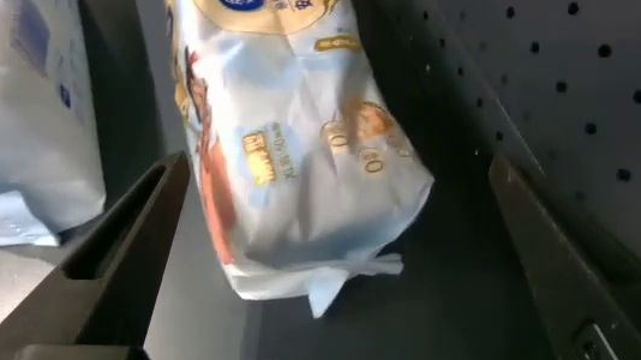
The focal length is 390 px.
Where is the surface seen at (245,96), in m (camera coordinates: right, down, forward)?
(-0.027, -0.030, 0.139)

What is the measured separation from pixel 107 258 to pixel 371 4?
0.964 feet

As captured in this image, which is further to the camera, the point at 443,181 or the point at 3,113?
the point at 443,181

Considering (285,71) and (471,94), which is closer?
(285,71)

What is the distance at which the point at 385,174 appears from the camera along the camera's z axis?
5.27 inches

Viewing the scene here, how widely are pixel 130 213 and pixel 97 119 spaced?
165 millimetres

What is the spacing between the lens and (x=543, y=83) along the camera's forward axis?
0.700 feet

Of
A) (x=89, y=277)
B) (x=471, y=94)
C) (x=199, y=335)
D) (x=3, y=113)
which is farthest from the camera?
(x=471, y=94)

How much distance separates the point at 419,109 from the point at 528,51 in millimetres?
77

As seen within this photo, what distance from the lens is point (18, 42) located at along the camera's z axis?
0.133m

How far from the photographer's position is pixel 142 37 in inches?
10.19

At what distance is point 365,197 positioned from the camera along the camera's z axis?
5.13 inches

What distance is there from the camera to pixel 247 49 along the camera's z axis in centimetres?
14.8

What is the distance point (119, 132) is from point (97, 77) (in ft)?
0.151

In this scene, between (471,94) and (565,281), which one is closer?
(565,281)

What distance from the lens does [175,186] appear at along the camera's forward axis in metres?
0.116

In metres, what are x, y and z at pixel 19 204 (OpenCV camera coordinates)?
(-0.126, 0.010, 0.160)

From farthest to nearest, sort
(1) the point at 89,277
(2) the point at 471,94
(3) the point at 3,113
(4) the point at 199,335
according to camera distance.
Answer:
(2) the point at 471,94 → (4) the point at 199,335 → (3) the point at 3,113 → (1) the point at 89,277

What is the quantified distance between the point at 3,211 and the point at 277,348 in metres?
0.137

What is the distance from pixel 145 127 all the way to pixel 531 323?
0.250 m

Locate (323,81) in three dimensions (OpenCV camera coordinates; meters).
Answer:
(0.001, -0.036, 0.145)

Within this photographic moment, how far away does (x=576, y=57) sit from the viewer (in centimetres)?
19.6

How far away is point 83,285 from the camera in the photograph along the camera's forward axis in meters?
0.076
